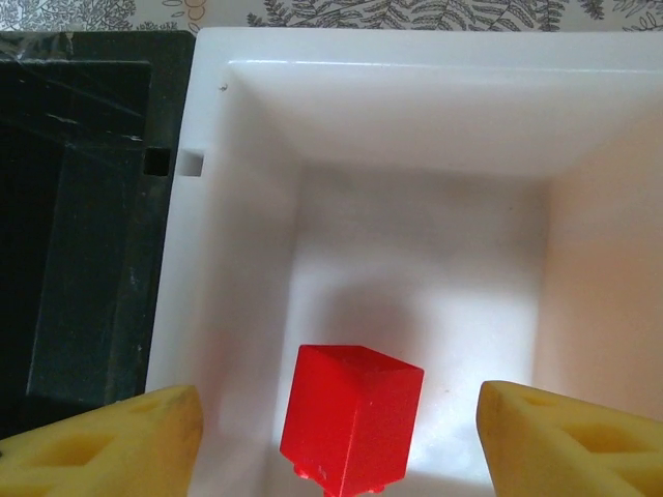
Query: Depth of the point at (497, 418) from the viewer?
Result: 8.3 centimetres or so.
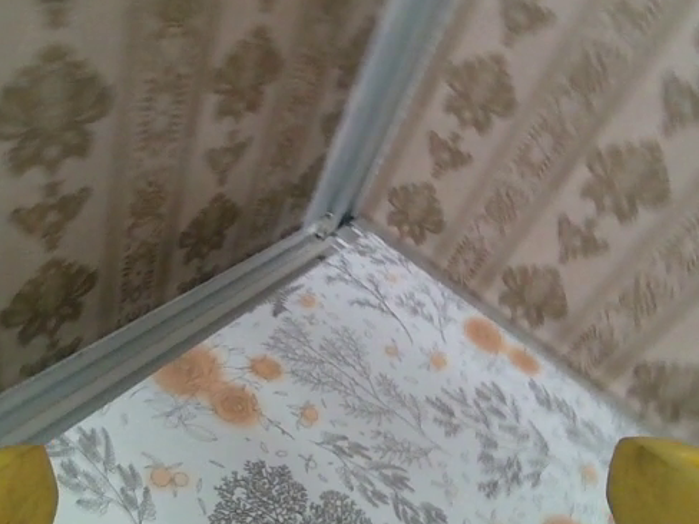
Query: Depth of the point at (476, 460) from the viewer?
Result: 40.3 centimetres or so.
